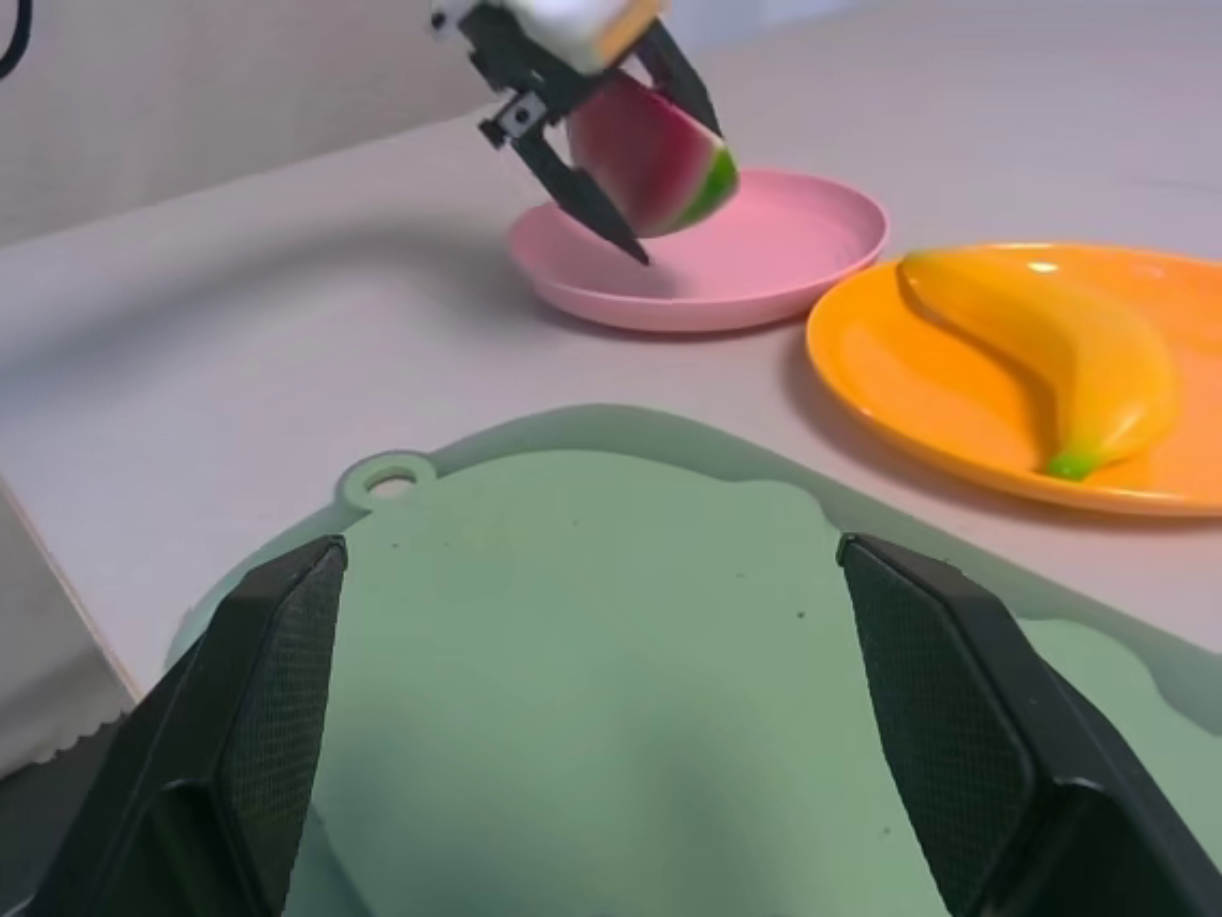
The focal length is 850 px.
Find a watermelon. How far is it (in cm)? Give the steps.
Location: (666, 170)
Endpoints: (610, 197), (690, 116)
Span in pixels = sqrt((690 - 610)^2 + (197 - 116)^2) = 114 px
True span ≈ 4.7 cm
Distance from the camera = focal length * true span / span in pixels = 850 * 4.7 / 114 = 35.0 cm
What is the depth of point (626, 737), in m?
0.219
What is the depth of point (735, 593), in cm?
25.1
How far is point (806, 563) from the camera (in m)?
0.258
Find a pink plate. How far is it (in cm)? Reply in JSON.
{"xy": [789, 235], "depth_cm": 43.2}
